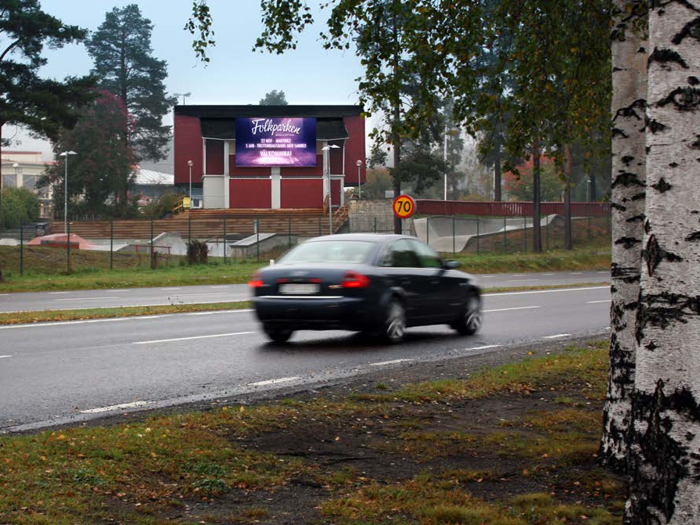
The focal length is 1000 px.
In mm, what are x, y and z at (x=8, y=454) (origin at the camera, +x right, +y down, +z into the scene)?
(-2096, 1180, 6135)

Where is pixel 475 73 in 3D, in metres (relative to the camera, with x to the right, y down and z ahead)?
(1.15, -1.72, 9.08)

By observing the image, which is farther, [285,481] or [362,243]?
[362,243]

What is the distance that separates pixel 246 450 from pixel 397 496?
1467 mm

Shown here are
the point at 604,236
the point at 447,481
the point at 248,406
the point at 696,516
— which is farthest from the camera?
the point at 604,236

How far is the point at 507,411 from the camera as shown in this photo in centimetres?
870

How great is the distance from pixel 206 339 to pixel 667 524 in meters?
10.9

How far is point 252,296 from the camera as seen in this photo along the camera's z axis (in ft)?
46.1

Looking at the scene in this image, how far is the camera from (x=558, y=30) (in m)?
8.62

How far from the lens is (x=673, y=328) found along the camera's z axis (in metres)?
4.22

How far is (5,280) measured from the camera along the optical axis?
1444 inches

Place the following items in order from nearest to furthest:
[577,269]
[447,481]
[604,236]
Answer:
[447,481] → [577,269] → [604,236]

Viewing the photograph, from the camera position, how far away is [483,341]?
49.0 ft

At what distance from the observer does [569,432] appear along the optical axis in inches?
305

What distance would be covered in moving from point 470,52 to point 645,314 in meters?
5.14

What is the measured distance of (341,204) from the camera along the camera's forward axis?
7564 centimetres

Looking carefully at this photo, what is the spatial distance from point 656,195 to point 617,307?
2448 mm

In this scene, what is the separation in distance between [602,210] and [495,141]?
70210 millimetres

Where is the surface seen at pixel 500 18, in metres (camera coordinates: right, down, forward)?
(1.35, -2.19, 8.94)

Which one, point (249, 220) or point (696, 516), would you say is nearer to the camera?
point (696, 516)

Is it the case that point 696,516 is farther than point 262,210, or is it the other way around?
point 262,210

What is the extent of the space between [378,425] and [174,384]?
3148 mm

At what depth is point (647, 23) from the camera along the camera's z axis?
6913 millimetres
